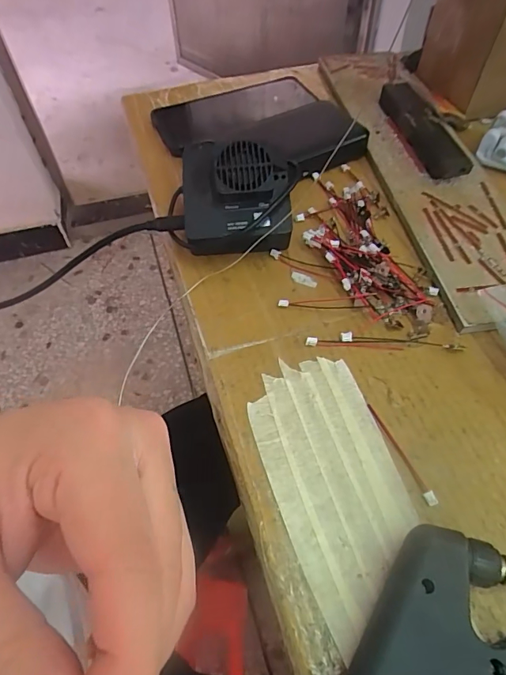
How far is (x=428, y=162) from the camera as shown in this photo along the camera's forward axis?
0.379 metres

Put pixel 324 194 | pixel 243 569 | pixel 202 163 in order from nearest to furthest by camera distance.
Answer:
1. pixel 202 163
2. pixel 324 194
3. pixel 243 569

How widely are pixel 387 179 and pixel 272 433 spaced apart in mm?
255

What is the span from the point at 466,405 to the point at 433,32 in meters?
0.436

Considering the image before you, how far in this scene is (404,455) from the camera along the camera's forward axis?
0.822 ft

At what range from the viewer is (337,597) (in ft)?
0.684

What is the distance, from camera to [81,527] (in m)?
0.109

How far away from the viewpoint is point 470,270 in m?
0.318

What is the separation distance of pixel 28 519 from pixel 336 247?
0.887ft

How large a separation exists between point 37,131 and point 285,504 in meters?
1.448

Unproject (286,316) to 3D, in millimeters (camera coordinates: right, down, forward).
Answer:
(24, -15, 308)

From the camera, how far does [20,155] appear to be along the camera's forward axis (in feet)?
4.070

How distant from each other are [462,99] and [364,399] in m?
0.358

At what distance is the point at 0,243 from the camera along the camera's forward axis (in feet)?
4.471

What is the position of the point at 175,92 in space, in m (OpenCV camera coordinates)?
(-0.087, -0.273, 0.491)

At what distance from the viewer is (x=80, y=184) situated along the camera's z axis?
1819 mm

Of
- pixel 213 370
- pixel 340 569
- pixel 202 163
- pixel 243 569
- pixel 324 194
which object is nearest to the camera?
pixel 340 569

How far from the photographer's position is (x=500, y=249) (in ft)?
1.078

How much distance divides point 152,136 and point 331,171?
0.181 metres

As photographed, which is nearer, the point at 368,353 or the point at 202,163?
the point at 368,353

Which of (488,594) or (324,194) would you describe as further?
(324,194)

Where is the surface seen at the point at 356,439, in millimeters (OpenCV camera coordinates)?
(60, 59, 255)

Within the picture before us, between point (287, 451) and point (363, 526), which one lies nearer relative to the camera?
point (363, 526)
